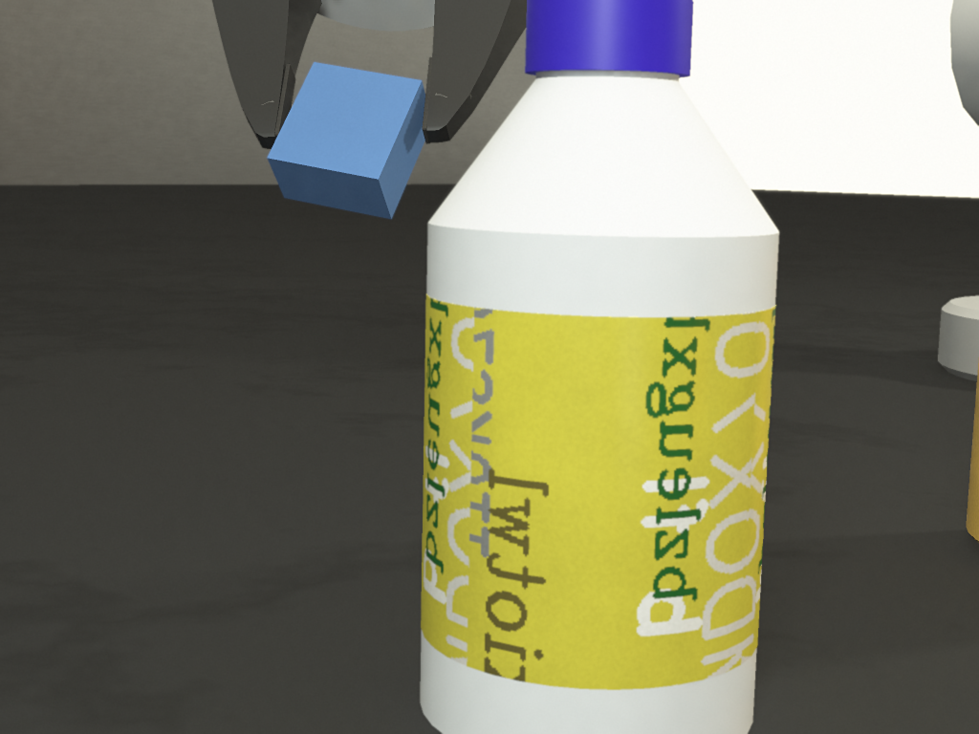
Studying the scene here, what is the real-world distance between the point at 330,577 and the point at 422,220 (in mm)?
1900

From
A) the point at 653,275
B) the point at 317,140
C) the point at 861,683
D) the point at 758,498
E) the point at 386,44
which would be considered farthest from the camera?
the point at 386,44

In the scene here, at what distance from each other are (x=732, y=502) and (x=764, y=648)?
7.4 centimetres

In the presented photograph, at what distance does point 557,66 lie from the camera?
243 millimetres

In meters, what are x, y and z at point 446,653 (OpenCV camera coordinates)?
(-0.008, 0.051, 0.252)

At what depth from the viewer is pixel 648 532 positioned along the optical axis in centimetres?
23.5

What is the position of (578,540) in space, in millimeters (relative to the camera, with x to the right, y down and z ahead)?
(15, 29, 235)

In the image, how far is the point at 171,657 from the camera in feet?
0.95

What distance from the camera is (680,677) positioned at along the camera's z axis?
241mm

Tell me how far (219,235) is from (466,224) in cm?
151.3

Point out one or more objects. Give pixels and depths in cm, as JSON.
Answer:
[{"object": "bottle", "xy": [597, 400], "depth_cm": 23.1}]

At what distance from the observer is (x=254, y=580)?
1.128 ft

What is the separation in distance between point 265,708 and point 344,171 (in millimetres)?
140

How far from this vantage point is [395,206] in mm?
361

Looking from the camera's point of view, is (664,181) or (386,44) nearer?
(664,181)

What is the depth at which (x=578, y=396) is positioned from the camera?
231 millimetres

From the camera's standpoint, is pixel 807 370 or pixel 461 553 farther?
pixel 807 370

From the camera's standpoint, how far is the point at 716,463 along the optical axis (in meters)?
0.24
